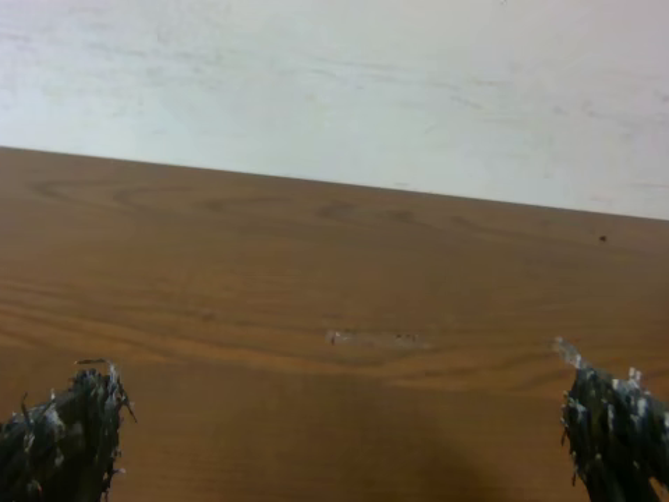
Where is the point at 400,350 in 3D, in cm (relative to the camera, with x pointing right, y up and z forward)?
(5.2, -7.8, 35.5)

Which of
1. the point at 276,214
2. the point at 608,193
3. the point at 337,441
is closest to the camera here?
the point at 337,441

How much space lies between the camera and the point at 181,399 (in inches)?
11.56

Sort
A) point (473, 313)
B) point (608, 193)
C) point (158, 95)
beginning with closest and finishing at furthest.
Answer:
point (473, 313) → point (158, 95) → point (608, 193)

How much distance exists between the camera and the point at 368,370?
334 millimetres

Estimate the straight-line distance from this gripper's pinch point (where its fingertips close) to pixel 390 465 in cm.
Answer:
20.2

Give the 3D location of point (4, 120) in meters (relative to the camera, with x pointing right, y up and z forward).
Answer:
(-0.432, 0.171, 0.583)

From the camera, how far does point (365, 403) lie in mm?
308

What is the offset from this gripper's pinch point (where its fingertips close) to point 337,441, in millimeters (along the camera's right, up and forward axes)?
(3, -84, 185)

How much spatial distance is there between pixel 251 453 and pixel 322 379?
2.90 inches

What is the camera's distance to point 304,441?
0.911ft

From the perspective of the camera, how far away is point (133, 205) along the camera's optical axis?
50.5 cm

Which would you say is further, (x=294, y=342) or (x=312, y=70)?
(x=312, y=70)

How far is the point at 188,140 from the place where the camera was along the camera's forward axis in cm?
59.2

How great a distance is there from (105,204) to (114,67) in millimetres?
180

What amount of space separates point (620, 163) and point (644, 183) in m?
0.05

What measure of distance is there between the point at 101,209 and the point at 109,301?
16.6 centimetres

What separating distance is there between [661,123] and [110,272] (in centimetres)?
66.6

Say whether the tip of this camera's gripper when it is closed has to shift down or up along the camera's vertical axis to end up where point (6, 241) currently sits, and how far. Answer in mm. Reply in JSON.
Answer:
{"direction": "up", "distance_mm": 43}

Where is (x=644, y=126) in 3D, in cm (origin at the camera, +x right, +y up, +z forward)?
(39.8, 16.0, 57.6)

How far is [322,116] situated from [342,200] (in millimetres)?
110

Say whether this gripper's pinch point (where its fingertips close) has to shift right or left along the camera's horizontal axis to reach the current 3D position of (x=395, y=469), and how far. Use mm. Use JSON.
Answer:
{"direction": "right", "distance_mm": 37}

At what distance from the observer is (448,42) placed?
1.744 feet

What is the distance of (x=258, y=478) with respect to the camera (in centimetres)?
25.4

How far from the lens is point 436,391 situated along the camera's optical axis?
0.32 m

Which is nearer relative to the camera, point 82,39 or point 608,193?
point 82,39

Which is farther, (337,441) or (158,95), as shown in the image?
(158,95)
